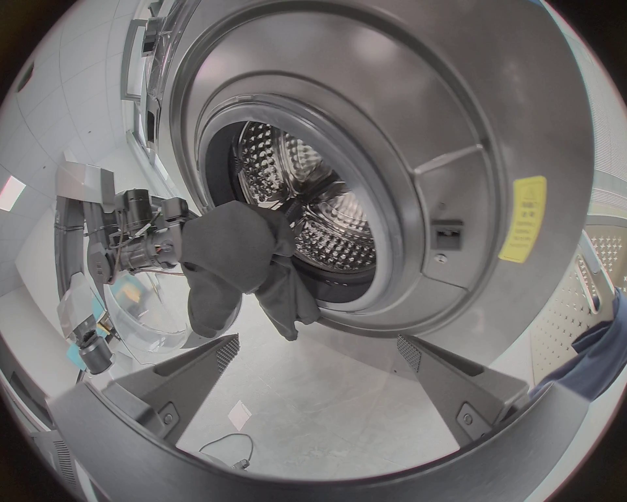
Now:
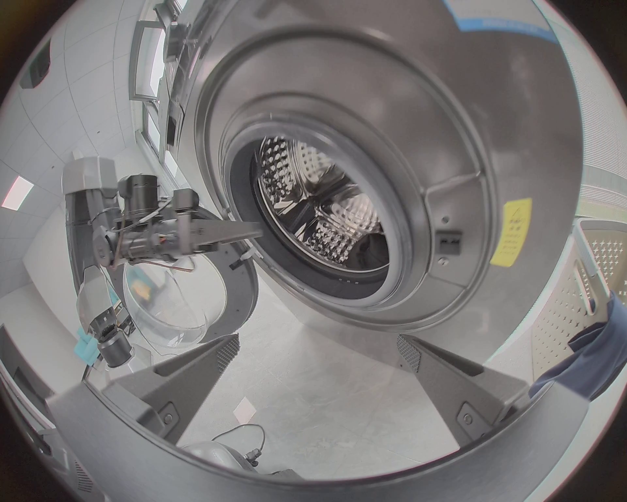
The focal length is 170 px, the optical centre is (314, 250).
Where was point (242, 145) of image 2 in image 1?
[214, 133]
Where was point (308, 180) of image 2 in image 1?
[295, 179]
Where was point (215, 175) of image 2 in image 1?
[194, 171]
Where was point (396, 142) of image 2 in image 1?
[378, 112]
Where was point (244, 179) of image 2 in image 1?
[223, 174]
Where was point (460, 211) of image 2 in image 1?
[460, 195]
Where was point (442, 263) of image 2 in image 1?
[440, 261]
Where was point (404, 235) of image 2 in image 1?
[393, 227]
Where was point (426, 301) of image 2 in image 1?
[421, 304]
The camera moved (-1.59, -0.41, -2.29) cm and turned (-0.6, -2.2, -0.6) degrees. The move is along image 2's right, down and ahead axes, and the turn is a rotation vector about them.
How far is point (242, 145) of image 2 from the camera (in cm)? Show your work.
In image 1: (214, 133)
Lens distortion: too large to triangulate
Depth by eye ≈ 16.9 cm
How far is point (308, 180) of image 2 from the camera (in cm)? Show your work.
In image 1: (295, 179)
Lens distortion: small
With the camera's turn undone = (295, 179) rotated by (0.6, 2.2, 0.6) degrees = (302, 177)
Shift in x = 302 - 308 = -6 px, too small to triangulate
Depth by eye ≈ 55.7 cm
